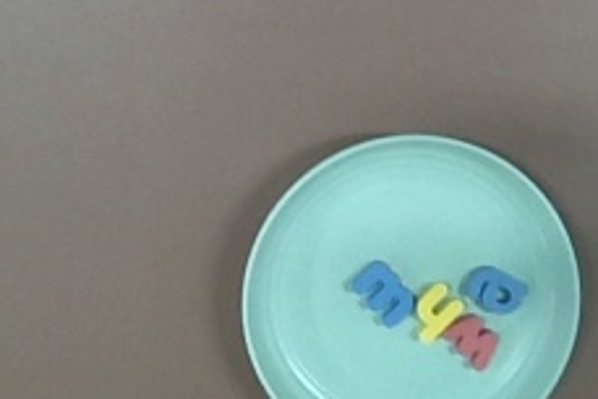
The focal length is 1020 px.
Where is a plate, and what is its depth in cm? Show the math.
Position in the image: (426, 204)
Opposite edges: (244, 302), (578, 302)
Size in pixels = 578 − 244 = 334 px
True size ≈ 19.9 cm
Distance = focal length × true size / size in pixels = 1020 × 19.9 / 334 = 60.8 cm
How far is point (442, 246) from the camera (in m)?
0.615
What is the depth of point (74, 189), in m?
0.601
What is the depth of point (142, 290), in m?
0.608
